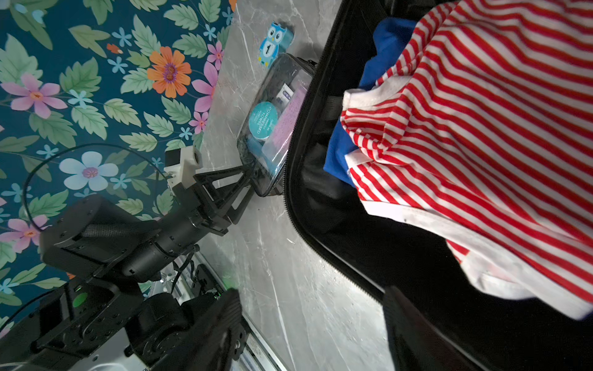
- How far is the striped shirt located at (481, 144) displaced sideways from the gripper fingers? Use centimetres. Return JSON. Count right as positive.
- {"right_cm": 12.9}
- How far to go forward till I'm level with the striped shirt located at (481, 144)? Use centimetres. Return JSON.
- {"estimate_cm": 8.5}
